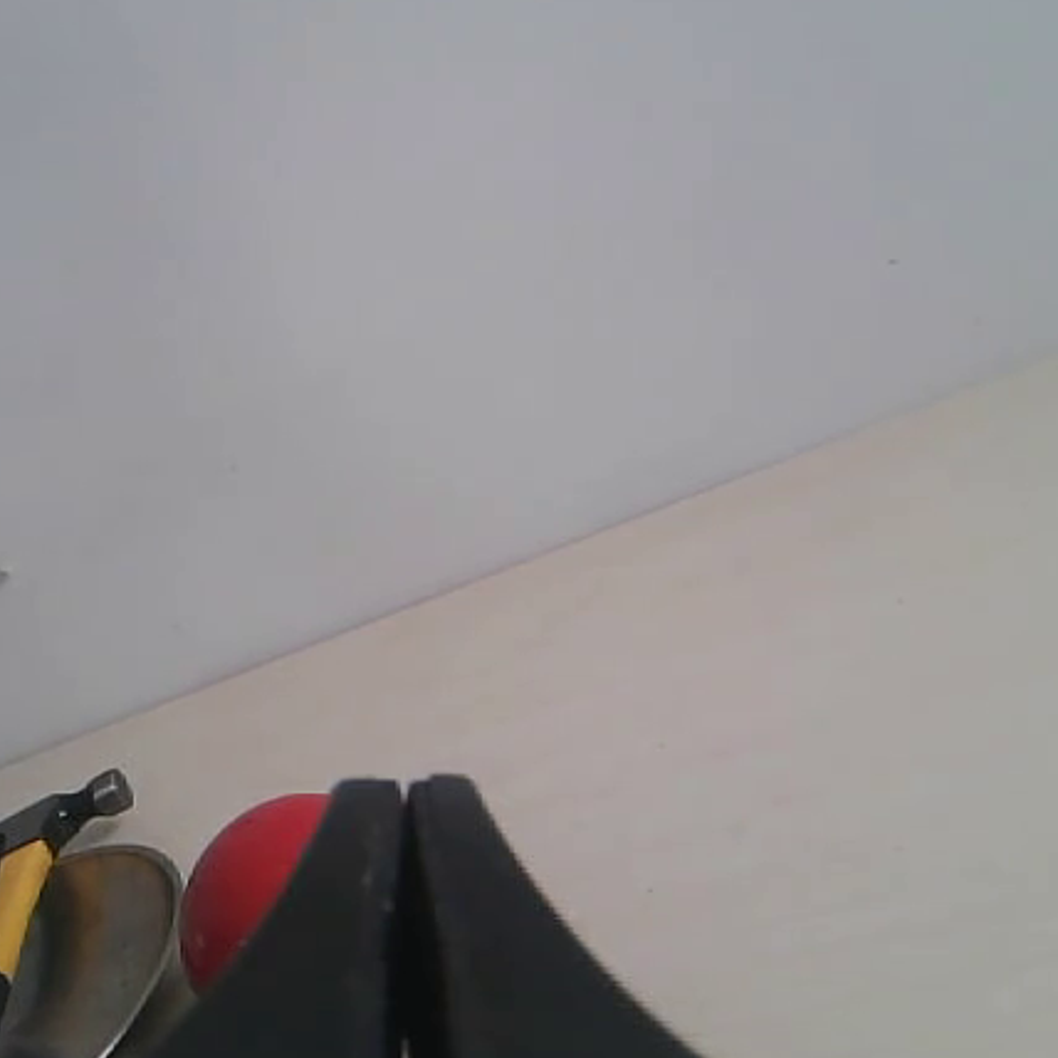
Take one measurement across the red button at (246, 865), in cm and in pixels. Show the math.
Physical size ≈ 7.2 cm
Opposite edges: (184, 960), (295, 794)
Apparent size = sqrt((295 - 184)^2 + (960 - 794)^2) = 200 px
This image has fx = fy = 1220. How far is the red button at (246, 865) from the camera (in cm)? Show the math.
Depth = focal length * physical size / apparent size = 1220 * 7.2 / 200 = 43.9 cm
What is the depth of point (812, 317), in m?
0.627
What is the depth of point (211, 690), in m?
0.781
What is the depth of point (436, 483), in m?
0.700
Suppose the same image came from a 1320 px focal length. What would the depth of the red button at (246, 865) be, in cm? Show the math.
Depth = focal length * physical size / apparent size = 1320 * 7.2 / 200 = 47.5 cm
